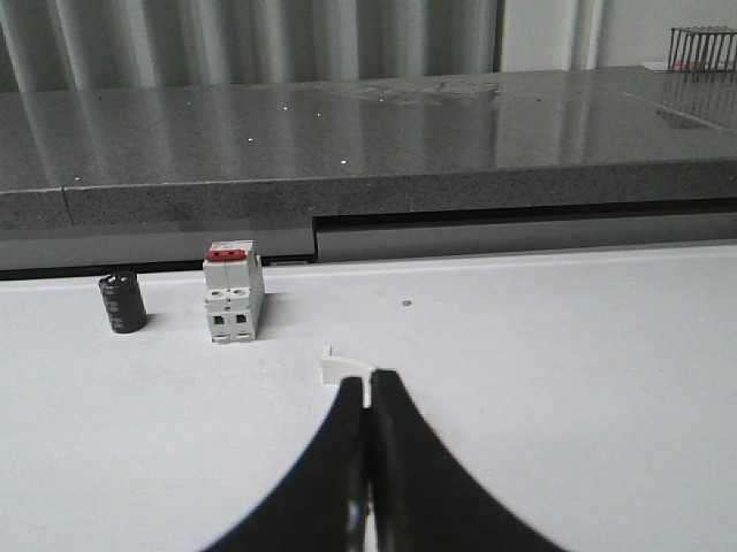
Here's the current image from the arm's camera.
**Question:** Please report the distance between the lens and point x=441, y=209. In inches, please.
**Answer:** Maybe 21.9 in.

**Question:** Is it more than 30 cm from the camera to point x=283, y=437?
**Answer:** yep

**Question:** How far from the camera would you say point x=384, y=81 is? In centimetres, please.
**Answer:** That's 104.8 cm.

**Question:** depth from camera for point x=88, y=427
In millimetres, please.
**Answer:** 384 mm or so.

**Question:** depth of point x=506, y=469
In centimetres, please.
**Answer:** It's 33.7 cm away.

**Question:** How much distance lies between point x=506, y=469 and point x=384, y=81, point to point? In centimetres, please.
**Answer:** Roughly 84.7 cm.

